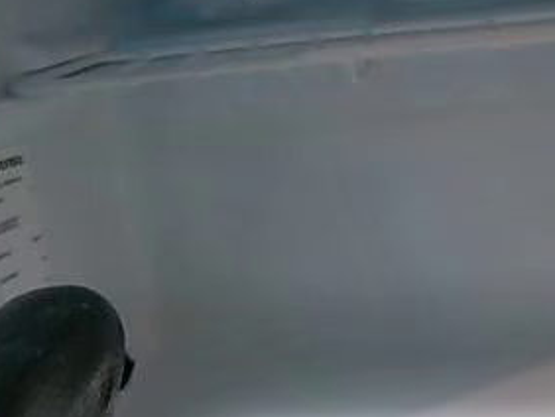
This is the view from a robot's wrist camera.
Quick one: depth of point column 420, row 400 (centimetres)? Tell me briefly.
From the lens, point column 420, row 400 is about 40.5 centimetres away.

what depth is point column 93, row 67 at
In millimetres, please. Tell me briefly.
The z-distance from the camera to point column 93, row 67 is 366 millimetres.

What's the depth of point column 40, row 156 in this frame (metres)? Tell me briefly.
The distance between the lens and point column 40, row 156 is 0.344 metres.

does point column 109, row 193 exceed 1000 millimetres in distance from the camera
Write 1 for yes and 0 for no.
0

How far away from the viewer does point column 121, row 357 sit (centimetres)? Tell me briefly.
From the lens, point column 121, row 357 is about 10.3 centimetres away.

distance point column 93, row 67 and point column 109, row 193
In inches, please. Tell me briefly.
Between point column 93, row 67 and point column 109, row 193, the distance is 2.6 inches.

